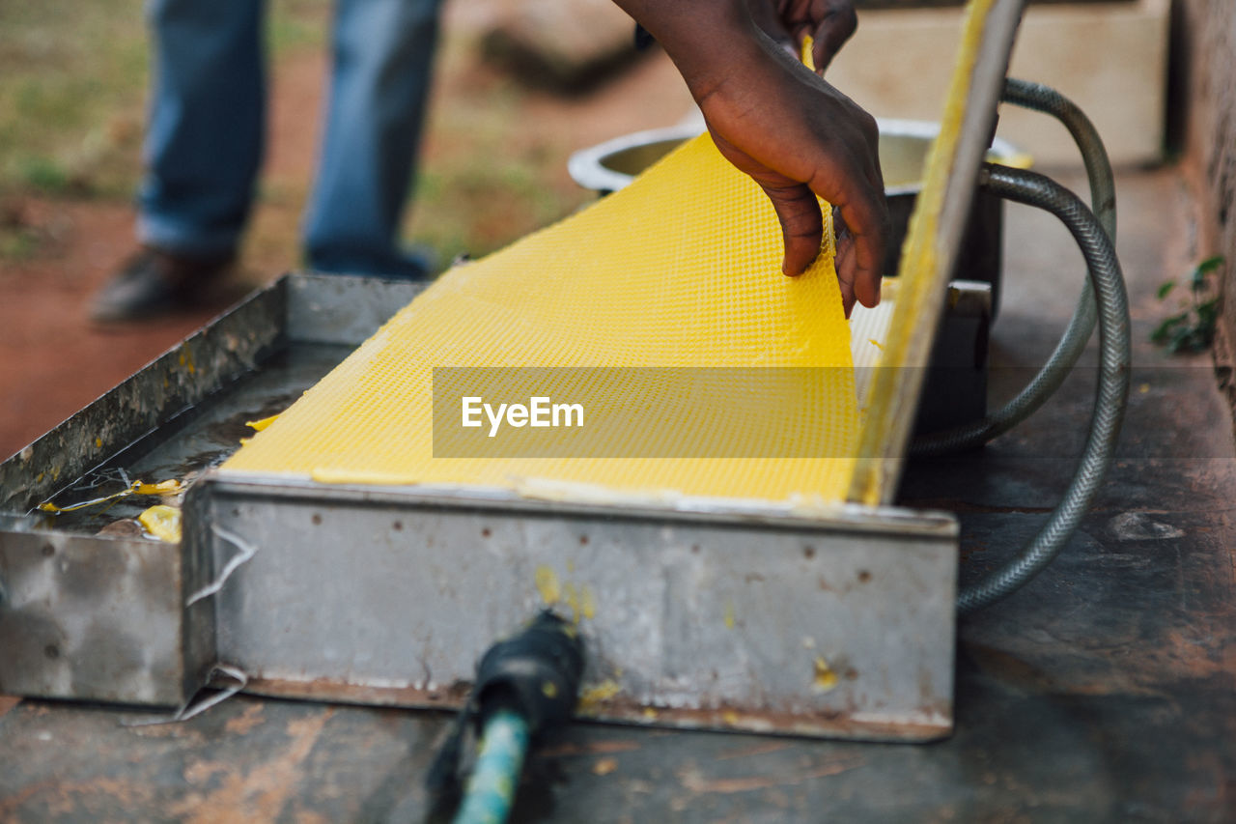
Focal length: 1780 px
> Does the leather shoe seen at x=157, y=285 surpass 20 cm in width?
no
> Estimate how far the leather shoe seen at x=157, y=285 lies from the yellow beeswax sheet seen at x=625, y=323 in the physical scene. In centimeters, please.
121
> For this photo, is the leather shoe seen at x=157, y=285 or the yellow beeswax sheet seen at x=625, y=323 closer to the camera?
yellow beeswax sheet
